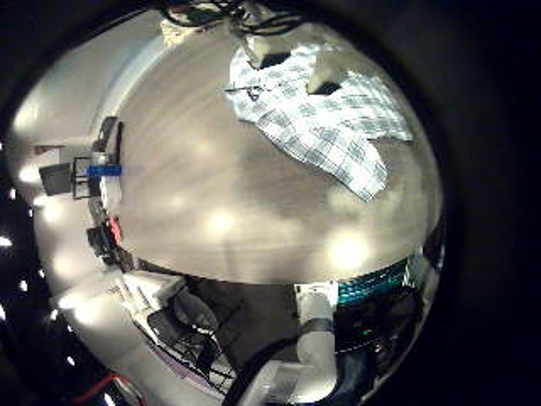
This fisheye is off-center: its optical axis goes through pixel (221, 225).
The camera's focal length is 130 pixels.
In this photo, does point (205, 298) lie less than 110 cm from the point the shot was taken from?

No

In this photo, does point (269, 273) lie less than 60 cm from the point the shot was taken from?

Yes

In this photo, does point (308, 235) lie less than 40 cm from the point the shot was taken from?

Yes

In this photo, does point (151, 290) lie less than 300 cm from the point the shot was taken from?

Yes

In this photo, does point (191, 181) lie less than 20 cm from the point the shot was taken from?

No

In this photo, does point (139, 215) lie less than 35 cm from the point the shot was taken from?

No

